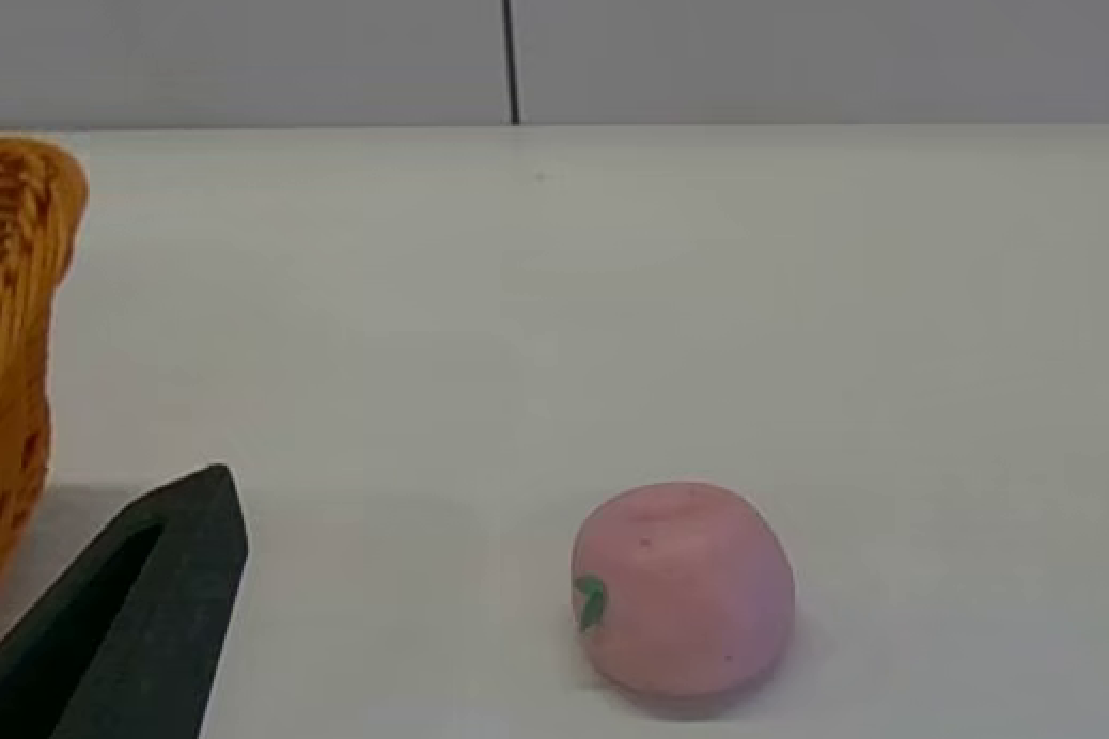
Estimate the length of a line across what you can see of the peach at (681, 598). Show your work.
Actual size ≈ 6.2 cm
Edge pixels: (573, 598), (795, 598)
Apparent size = 795 − 573 = 222 px
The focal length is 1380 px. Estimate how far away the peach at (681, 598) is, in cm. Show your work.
Depth = focal length × actual size ÷ apparent size = 1380 × 6.2 ÷ 222 = 38.5 cm
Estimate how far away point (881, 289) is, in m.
0.594
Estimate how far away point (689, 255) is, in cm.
62.4
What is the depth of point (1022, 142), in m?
0.713
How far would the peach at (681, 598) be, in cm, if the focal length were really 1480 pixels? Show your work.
Depth = focal length × actual size ÷ apparent size = 1480 × 6.2 ÷ 222 = 41.3 cm
